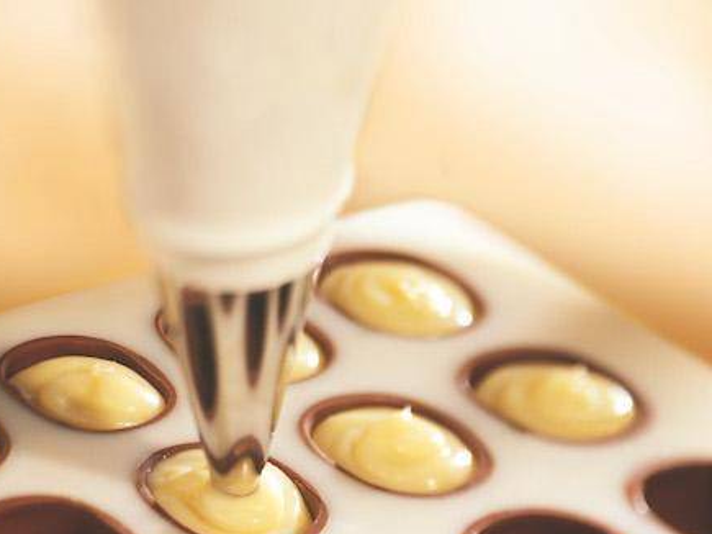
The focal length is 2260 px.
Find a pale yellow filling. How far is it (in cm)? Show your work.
Pixel: (558, 400)
Edges: (478, 385), (634, 413)
Size in pixels = √((634 - 478)² + (413 - 385)²) = 158 px
Physical size ≈ 2.9 cm
Distance = focal length · physical size / size in pixels = 2260 · 2.9 / 158 = 41.5 cm
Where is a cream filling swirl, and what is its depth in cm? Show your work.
Pixel: (228, 510)
Edges: (148, 480), (310, 524)
Size in pixels = √((310 - 148)² + (524 - 480)²) = 168 px
Physical size ≈ 2.8 cm
Distance = focal length · physical size / size in pixels = 2260 · 2.8 / 168 = 37.7 cm
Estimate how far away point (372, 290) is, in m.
0.442
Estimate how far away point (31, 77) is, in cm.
45.1
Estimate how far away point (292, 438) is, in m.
0.402
